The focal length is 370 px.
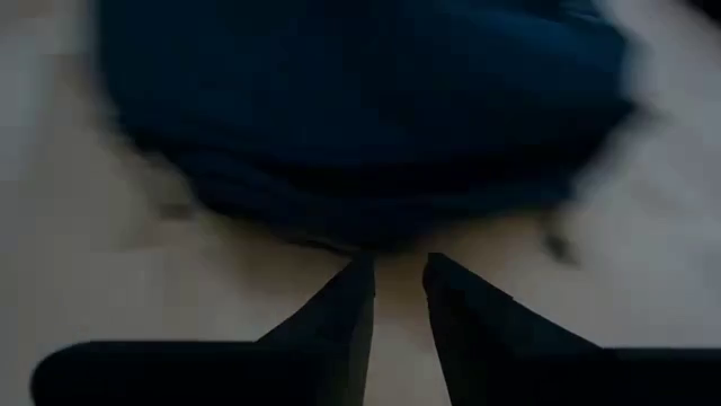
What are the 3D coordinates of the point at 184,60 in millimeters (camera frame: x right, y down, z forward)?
(-74, -60, 150)

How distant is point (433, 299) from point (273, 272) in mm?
136

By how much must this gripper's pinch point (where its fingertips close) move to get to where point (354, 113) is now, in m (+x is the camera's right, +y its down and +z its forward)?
(-0.014, -0.058, 0.047)

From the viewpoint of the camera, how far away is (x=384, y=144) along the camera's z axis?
155 millimetres

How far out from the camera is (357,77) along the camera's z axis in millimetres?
157

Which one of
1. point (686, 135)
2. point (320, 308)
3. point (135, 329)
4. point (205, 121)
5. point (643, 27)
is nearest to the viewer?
point (320, 308)

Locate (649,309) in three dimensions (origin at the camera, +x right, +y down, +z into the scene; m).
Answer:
(0.160, 0.058, 0.202)

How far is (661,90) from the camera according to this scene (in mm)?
299

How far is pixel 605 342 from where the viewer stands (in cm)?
19.4

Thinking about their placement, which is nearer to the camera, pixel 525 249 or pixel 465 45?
pixel 465 45

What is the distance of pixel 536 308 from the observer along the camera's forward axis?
203mm

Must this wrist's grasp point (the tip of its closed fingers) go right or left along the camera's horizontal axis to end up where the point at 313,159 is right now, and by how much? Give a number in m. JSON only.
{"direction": "left", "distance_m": 0.031}

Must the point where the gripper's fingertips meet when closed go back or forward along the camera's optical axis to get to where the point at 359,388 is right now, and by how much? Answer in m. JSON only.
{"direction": "back", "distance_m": 0.036}

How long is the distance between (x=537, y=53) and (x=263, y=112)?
4.53 inches

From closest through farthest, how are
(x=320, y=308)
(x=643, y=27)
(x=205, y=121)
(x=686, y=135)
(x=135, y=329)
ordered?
(x=320, y=308) < (x=205, y=121) < (x=135, y=329) < (x=686, y=135) < (x=643, y=27)

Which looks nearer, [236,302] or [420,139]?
[420,139]

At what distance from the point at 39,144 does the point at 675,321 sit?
16.40 inches

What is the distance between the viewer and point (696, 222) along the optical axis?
231mm

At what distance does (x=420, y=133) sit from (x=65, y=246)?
217 millimetres

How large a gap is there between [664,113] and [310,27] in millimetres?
289

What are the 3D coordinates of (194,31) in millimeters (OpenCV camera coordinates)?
(-72, -74, 155)

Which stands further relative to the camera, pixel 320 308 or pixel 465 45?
pixel 465 45

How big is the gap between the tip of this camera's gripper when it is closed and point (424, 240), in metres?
0.117

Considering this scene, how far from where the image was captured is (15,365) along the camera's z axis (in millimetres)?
179

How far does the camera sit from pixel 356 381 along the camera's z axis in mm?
67

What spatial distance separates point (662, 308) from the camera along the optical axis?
0.202 metres

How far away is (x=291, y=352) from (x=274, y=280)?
180mm
